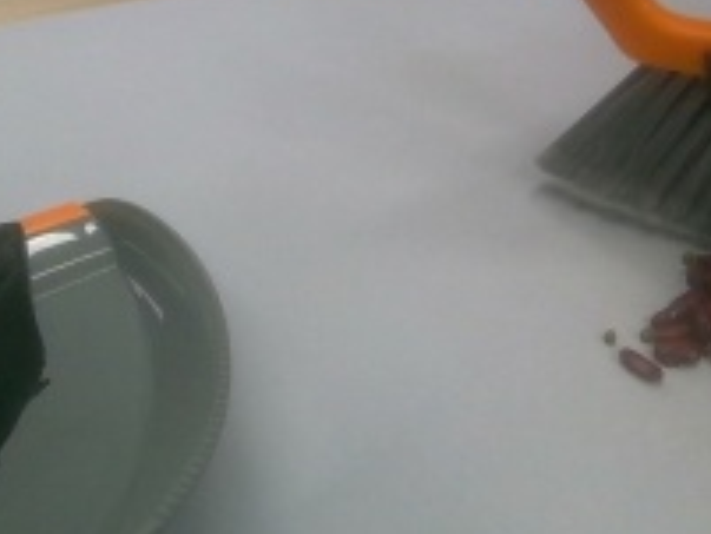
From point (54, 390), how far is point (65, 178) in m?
0.11

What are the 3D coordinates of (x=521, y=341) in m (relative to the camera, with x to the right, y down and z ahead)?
(0.053, 0.024, 0.256)

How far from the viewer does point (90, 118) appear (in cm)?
32.3

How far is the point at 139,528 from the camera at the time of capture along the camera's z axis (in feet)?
0.50

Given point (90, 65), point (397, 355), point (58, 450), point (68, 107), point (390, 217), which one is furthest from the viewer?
point (90, 65)

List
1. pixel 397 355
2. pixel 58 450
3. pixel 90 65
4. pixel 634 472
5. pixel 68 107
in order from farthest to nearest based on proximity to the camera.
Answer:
pixel 90 65
pixel 68 107
pixel 397 355
pixel 634 472
pixel 58 450

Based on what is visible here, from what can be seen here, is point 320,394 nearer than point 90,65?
Yes

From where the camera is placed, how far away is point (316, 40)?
1.362ft

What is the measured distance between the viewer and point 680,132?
36.2 centimetres

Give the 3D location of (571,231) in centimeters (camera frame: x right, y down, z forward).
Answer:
(8.4, -1.4, 30.8)

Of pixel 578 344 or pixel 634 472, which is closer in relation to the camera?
pixel 634 472

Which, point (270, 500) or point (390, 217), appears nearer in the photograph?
point (270, 500)

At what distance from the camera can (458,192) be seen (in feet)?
1.04

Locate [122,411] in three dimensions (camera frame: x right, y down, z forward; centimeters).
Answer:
(-6.4, 3.9, 20.8)

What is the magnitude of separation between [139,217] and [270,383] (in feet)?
0.22

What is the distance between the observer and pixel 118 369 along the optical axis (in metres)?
0.22

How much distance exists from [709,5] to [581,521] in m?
0.47

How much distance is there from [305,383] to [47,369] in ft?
0.24

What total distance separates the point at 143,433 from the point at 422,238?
0.13 m

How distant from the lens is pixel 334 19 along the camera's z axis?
44.2 centimetres

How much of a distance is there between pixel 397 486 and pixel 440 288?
0.08m

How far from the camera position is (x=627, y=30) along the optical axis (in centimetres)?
27.5

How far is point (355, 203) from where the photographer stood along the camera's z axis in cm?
30.2
